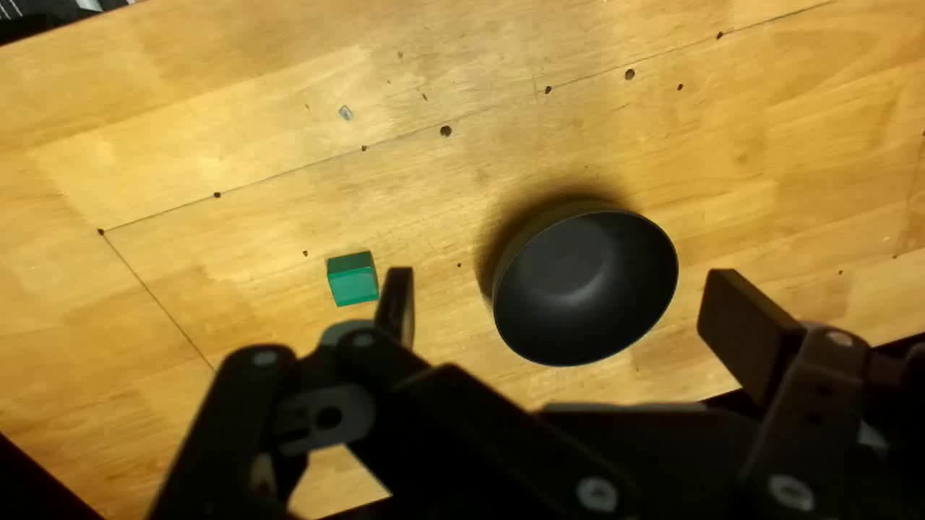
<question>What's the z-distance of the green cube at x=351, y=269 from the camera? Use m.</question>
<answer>roughly 0.483 meters</answer>
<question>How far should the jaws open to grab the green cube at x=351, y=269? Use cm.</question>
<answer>roughly 4.3 centimeters</answer>
